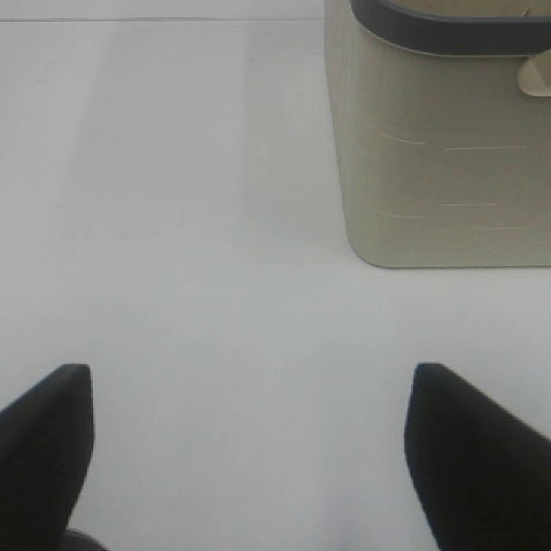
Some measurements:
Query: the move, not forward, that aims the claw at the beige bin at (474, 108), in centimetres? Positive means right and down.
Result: 11.6, -3.8
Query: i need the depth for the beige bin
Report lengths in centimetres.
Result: 28.8
